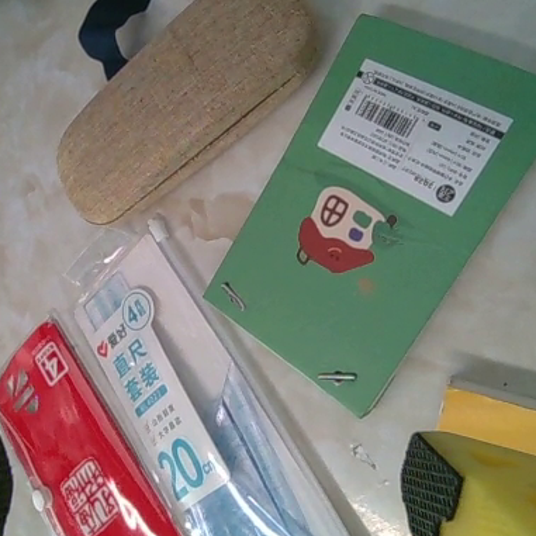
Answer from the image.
In image terms, to be aligned with the gripper, the red packet at (85, 456) must travel to the right.
To come in line with the gripper, the bag strap at (121, 13) has to travel across the image to the right.
Vertical direction in the photo, the red packet at (85, 456) to the bag strap at (121, 13): up.
